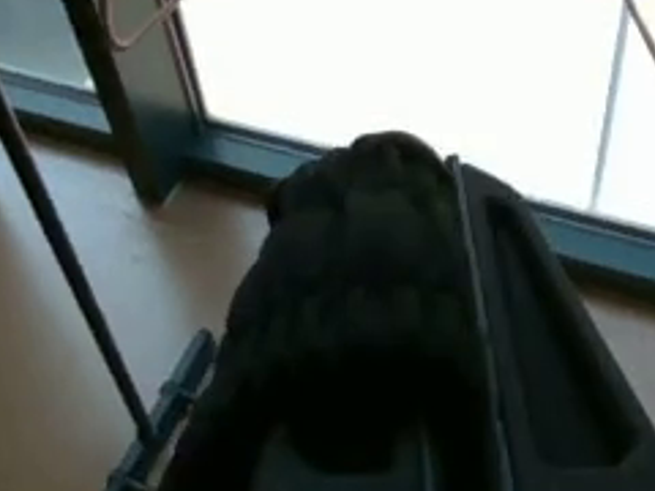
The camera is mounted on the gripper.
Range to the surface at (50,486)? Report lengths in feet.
4.4 ft
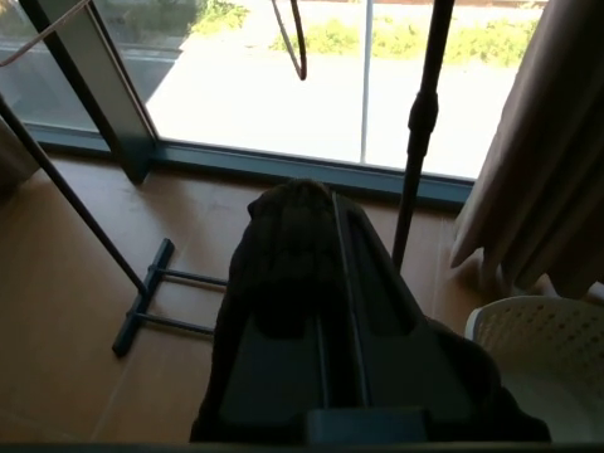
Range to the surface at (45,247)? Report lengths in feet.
4.6 ft
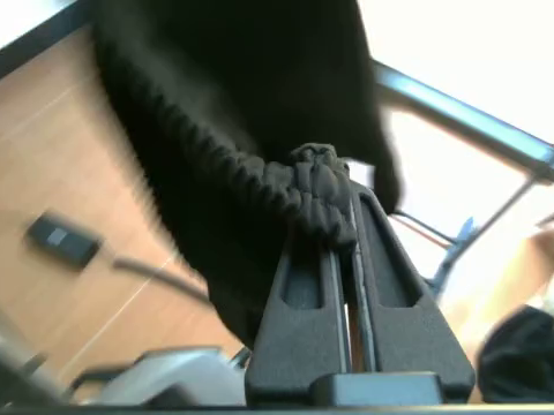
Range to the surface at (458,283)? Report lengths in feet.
3.6 ft
